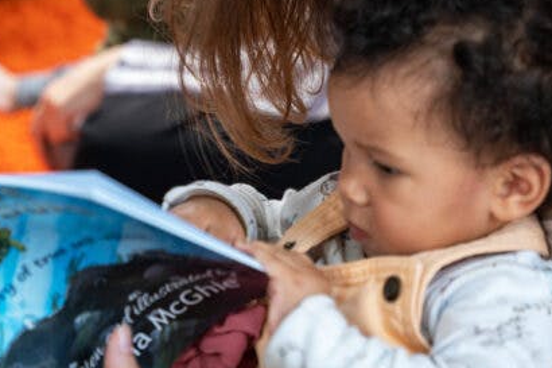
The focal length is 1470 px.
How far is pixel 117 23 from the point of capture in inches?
84.7

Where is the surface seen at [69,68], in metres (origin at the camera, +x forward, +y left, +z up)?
(2.25, 0.32, 0.18)

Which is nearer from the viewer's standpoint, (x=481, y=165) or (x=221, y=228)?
(x=481, y=165)

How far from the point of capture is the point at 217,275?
90 centimetres

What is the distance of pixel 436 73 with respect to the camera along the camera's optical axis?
0.91 meters

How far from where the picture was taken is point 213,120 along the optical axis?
4.50 feet

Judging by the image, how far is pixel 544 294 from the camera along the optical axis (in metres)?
0.89

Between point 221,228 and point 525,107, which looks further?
point 221,228

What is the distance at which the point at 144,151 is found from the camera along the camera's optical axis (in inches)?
72.2

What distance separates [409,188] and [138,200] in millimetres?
193

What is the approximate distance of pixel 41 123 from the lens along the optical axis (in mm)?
1992

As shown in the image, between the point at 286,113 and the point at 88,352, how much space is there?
0.33 metres

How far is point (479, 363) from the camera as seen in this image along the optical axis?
835 millimetres

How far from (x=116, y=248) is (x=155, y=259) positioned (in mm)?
25

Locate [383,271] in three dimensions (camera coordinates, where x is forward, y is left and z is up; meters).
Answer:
(0.94, -0.07, -0.06)

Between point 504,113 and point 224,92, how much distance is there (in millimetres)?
331

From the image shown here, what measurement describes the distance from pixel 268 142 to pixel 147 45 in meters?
0.77

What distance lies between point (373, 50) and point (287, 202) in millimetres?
241

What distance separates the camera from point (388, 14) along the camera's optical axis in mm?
919

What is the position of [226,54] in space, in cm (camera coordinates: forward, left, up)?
(116, 4, 10)
